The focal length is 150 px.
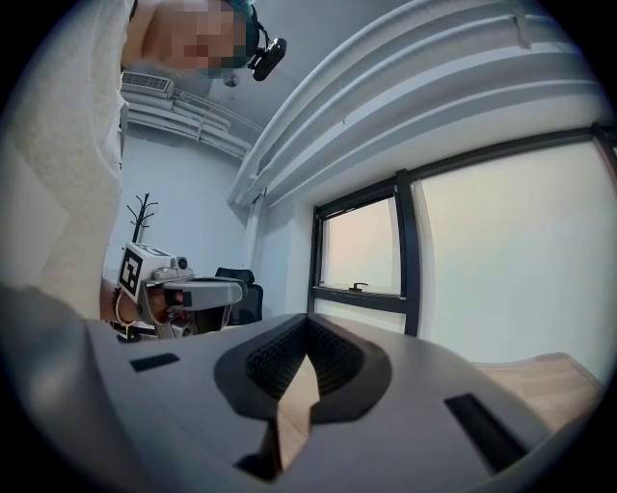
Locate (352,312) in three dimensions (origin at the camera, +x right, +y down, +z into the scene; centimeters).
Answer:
(35.9, 54.5, 105.8)

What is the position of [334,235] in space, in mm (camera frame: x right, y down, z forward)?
(265, -77, 1396)

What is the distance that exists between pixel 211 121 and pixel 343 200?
80.94 inches

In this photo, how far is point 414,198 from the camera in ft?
2.632

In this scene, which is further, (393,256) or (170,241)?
(170,241)

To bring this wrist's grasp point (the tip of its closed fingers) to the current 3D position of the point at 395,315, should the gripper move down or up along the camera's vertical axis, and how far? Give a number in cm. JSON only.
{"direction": "down", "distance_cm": 41.2}

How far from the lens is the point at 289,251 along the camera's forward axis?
132.2 cm

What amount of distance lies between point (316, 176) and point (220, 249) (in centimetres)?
160.8

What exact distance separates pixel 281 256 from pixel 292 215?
42.1 centimetres

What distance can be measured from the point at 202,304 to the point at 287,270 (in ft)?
3.767

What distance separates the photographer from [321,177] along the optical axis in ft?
3.826

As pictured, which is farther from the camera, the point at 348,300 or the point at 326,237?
the point at 326,237

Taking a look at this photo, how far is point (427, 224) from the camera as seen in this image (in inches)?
30.34

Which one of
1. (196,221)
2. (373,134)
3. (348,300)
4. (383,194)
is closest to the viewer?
(373,134)

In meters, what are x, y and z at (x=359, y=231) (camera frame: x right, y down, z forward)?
(0.438, -0.098, 1.176)

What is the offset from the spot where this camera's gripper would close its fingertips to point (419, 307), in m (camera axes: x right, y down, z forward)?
(0.636, 0.305, 0.548)

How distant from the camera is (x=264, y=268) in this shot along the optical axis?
171.6 cm

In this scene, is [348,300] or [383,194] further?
[348,300]

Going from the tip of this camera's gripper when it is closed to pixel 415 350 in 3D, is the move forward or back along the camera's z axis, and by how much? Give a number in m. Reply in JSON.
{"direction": "back", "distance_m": 0.056}

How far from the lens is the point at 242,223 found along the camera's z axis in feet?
6.976

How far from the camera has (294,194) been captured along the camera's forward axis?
1.481 m

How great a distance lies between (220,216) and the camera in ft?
6.296

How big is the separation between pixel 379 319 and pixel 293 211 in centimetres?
118.0

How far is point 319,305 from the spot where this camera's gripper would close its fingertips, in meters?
1.358

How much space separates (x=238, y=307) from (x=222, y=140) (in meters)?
2.182

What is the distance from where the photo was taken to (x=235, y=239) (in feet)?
6.689

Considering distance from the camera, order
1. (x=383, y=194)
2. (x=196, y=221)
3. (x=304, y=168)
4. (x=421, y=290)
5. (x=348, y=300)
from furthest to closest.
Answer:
1. (x=196, y=221)
2. (x=304, y=168)
3. (x=348, y=300)
4. (x=383, y=194)
5. (x=421, y=290)
